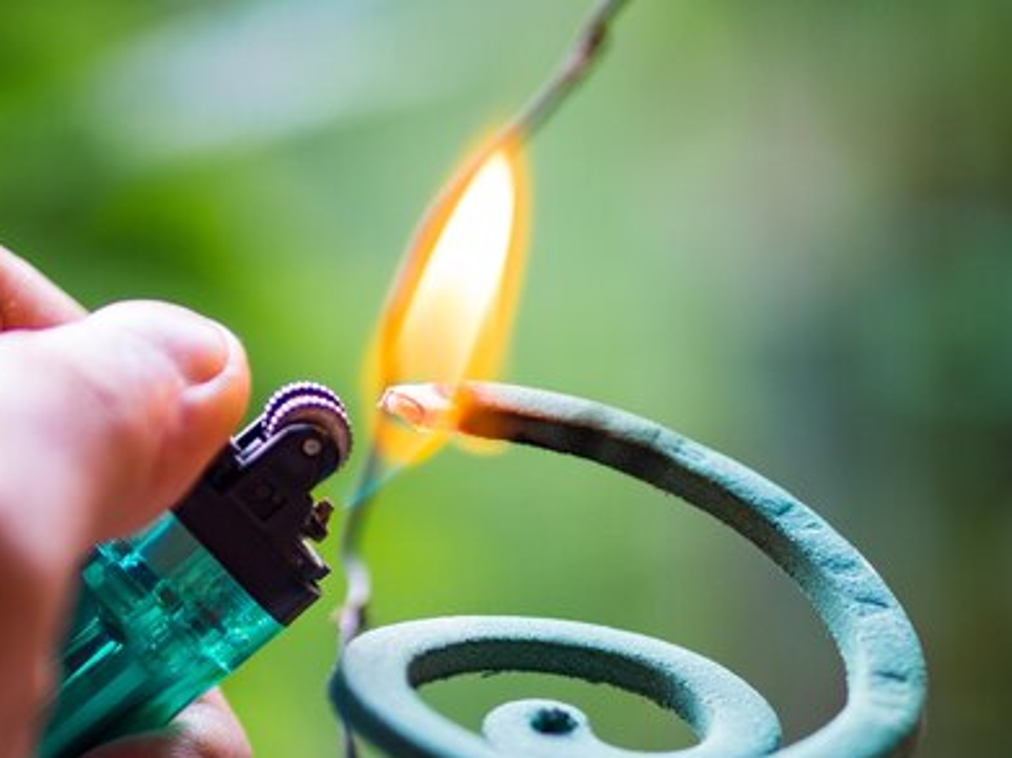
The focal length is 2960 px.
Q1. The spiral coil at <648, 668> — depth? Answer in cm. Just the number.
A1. 32.9

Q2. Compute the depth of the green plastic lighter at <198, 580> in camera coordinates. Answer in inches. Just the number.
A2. 13.1

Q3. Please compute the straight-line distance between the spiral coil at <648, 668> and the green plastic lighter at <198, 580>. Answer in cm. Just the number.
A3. 5.2

